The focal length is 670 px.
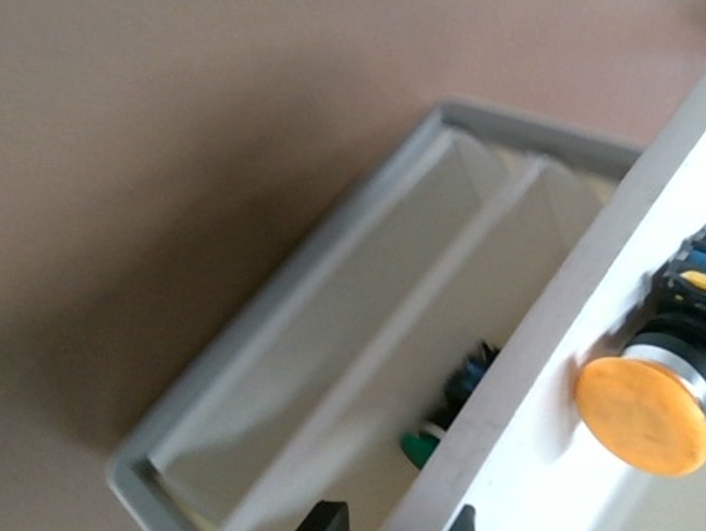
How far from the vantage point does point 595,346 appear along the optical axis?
0.181 m

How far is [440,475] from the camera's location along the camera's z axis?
0.147m

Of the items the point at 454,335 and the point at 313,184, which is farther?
the point at 313,184

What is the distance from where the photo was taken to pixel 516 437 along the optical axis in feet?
0.519

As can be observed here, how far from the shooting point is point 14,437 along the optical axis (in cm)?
32.3

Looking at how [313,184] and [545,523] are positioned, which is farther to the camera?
[313,184]

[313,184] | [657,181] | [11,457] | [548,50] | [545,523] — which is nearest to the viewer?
[657,181]

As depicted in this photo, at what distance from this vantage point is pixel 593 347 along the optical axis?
0.181 metres

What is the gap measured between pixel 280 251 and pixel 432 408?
12.1cm

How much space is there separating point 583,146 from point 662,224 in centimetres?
15.8

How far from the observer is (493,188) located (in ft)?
1.196

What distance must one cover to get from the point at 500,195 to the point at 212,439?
0.201m

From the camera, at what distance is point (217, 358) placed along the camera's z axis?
14.23 inches

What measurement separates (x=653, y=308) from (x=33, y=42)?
0.244 m

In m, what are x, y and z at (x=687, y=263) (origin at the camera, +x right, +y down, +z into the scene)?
(0.102, -0.001, 0.193)

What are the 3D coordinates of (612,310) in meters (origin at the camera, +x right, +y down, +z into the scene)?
(0.073, 0.012, 0.179)

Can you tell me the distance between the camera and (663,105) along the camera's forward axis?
616 millimetres

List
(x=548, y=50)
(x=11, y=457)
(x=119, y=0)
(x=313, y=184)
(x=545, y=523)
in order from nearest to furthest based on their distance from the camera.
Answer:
(x=545, y=523), (x=119, y=0), (x=11, y=457), (x=313, y=184), (x=548, y=50)

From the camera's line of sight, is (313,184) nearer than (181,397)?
No

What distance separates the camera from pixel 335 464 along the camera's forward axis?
0.326 meters

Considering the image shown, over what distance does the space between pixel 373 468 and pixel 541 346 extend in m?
0.200

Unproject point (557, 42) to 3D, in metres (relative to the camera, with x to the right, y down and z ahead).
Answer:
(0.148, -0.161, 0.471)

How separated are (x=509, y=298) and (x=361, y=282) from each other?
3.22 inches
